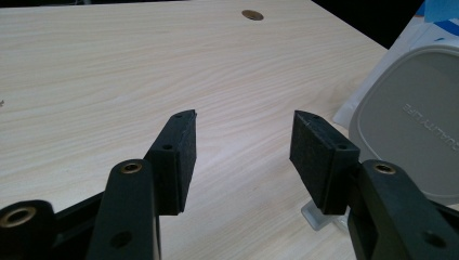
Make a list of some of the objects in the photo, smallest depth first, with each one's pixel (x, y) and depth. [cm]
gray plastic lid container: [409, 118]; 13.0 cm
blue and white package: [418, 33]; 23.0 cm

